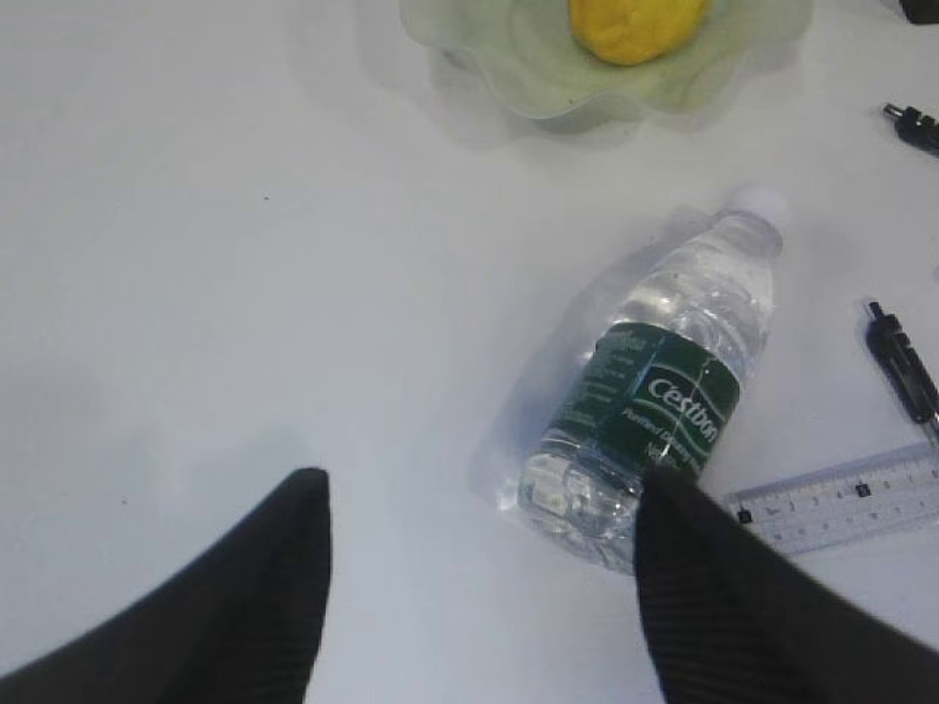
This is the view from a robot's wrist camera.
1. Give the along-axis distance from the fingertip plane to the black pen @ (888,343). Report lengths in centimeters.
The black pen @ (888,343) is 20.6 cm ahead.
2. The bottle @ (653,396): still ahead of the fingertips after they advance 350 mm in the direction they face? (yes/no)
No
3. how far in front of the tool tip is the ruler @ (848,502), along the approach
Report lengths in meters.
0.161 m more.
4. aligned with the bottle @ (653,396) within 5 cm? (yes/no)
No
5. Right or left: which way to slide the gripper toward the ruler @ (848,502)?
Right for the ruler @ (848,502).
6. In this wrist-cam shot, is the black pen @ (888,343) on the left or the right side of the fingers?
Going by the photo, right.
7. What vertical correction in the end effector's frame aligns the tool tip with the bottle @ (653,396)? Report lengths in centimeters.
The TCP, moving up or down in the gripper's own frame to center on the bottle @ (653,396), needs to go 4.9 cm down.
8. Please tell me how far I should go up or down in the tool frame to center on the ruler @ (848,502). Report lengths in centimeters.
The up/down offset of the ruler @ (848,502) from the tool axis, in the end effector's frame, is 10.7 cm down.
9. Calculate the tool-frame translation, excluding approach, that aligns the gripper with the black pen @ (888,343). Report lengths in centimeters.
Shift 18.6 cm to the right and 5.3 cm down.
